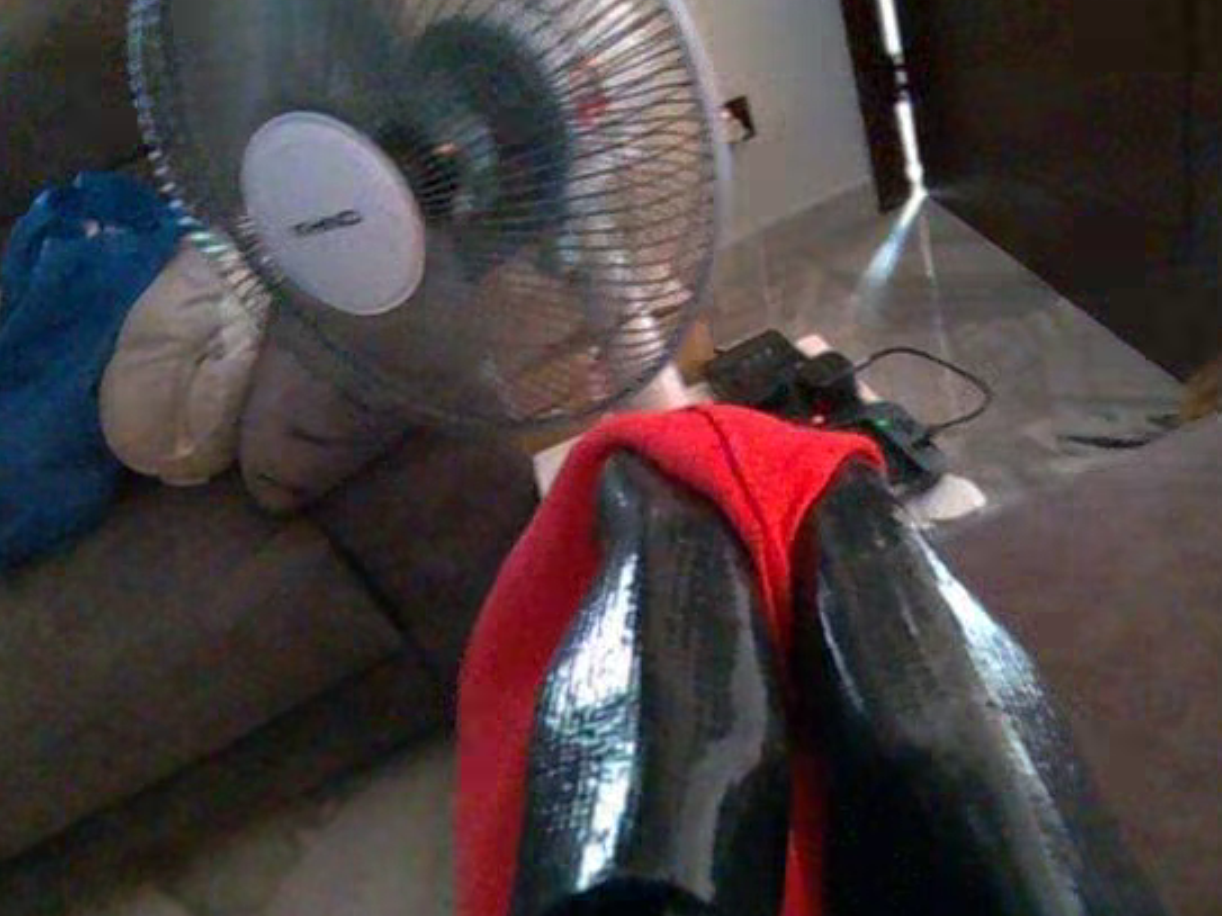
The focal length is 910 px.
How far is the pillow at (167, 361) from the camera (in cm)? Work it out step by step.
Real size ~ 13.0 cm
Edge pixels: (116, 350), (248, 379)
Size in pixels = sqrt((248 - 116)**2 + (379 - 350)**2) = 135 px
Depth = focal length * real size / size in pixels = 910 * 13.0 / 135 = 87.6 cm
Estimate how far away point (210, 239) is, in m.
0.528
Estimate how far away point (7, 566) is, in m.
0.925
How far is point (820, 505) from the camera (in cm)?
7.3
